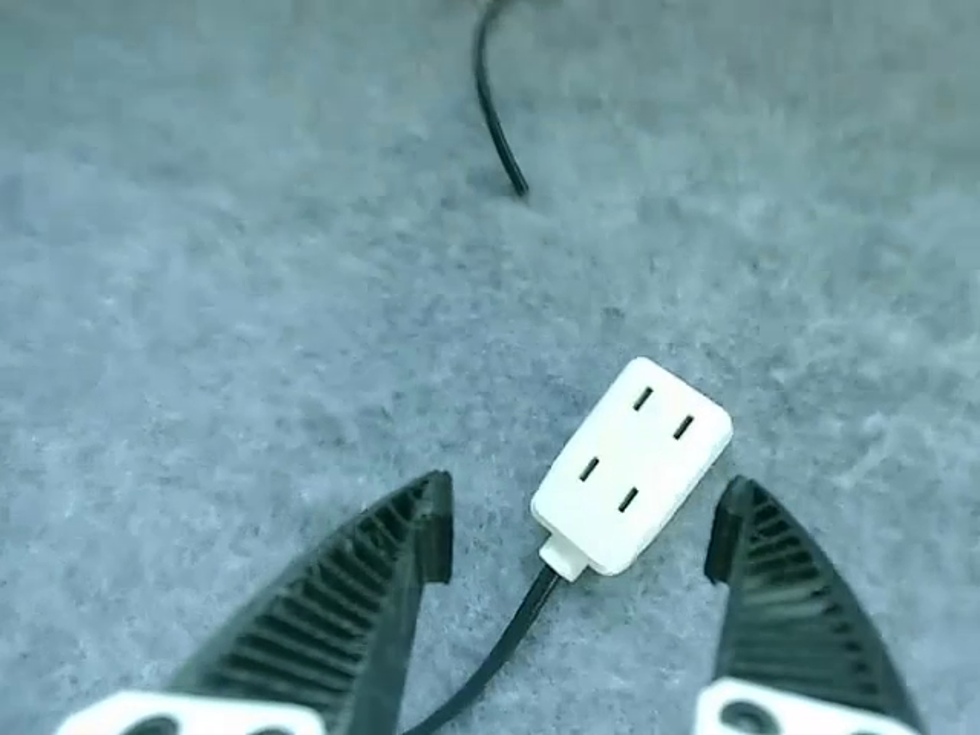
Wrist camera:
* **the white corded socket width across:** 3.0 centimetres
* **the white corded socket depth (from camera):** 16.6 centimetres
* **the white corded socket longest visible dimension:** 5.6 centimetres
